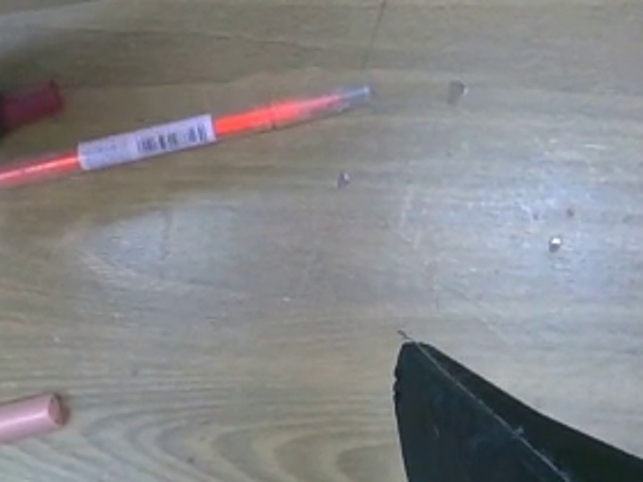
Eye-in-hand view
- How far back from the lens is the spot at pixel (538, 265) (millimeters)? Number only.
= 305
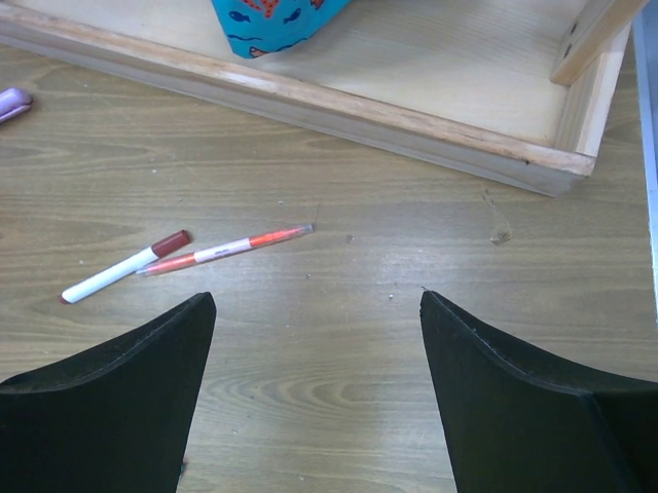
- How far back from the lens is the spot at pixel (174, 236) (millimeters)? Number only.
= 346
